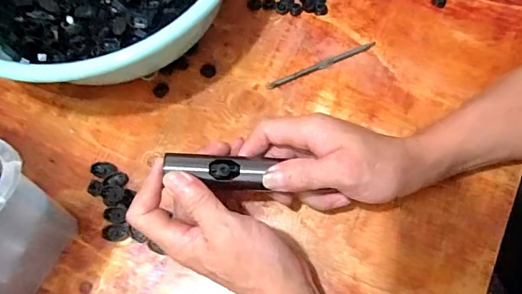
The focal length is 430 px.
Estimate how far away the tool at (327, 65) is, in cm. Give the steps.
Edges: (268, 86), (375, 44)
Physical size across the view ≈ 11.5 cm
Apparent size = √((375 − 268)² + (86 − 44)²) = 115 px
Distance = focal length × physical size / apparent size = 430 × 11.5 / 115 = 43.0 cm
